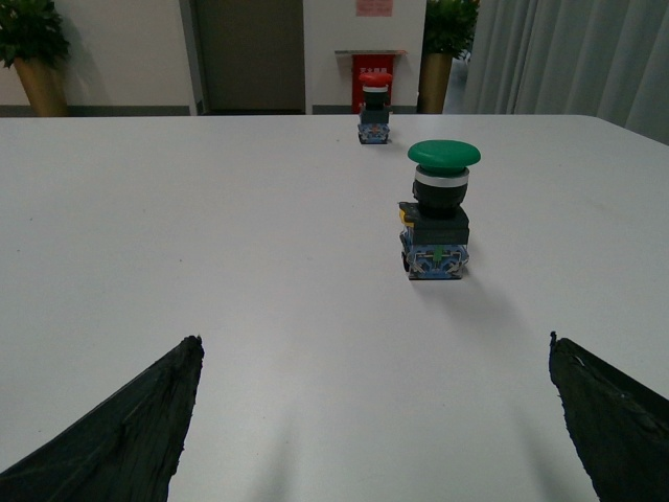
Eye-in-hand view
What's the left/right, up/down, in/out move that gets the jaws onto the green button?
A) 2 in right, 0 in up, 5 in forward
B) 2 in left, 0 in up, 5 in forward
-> A)
